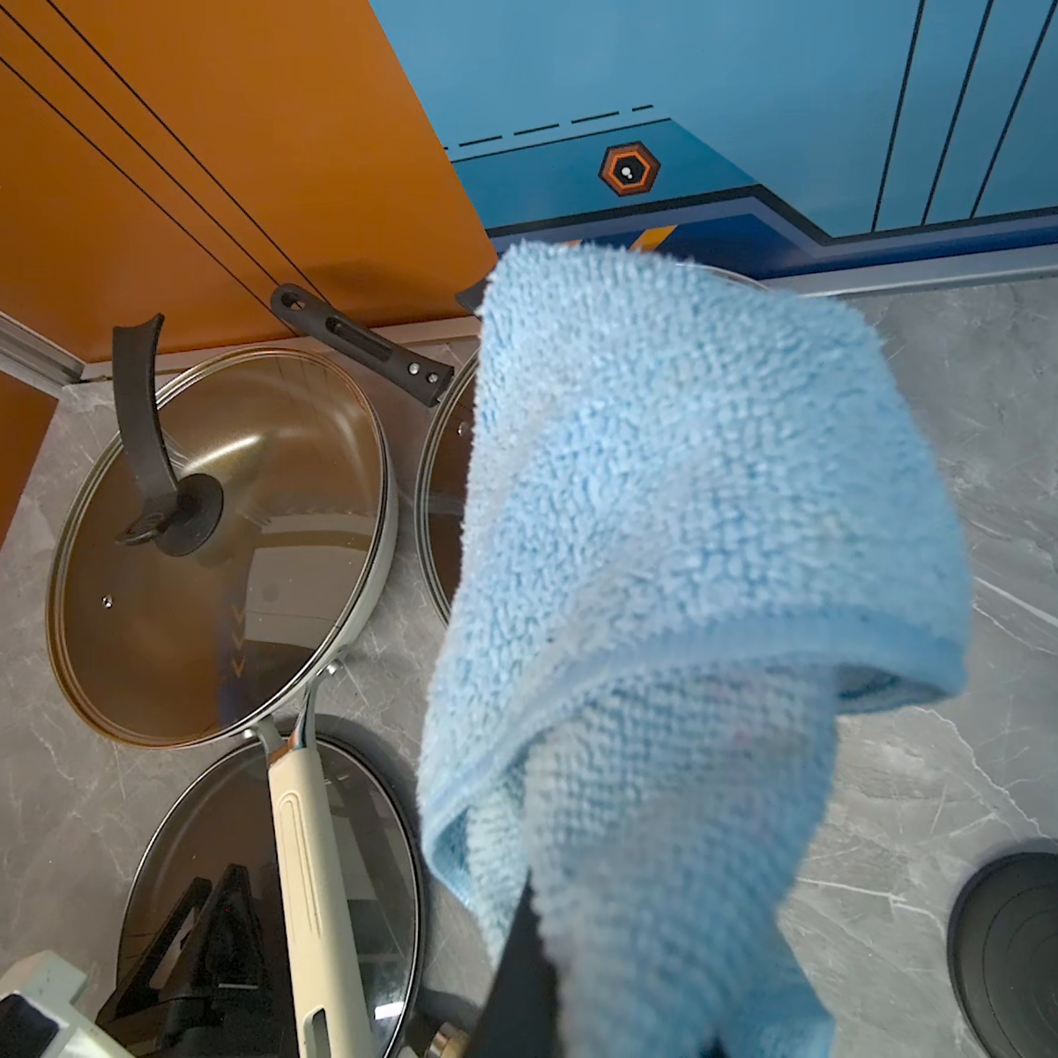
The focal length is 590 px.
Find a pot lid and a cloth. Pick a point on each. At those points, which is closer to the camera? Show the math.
Pot lid: at (185, 641), depth ≈ 49.8 cm
Cloth: at (714, 578), depth ≈ 7.0 cm
Compare the depths: 7.0 < 49.8
Closer: cloth
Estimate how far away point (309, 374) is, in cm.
50.9
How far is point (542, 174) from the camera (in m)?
0.47
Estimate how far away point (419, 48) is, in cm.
38.7
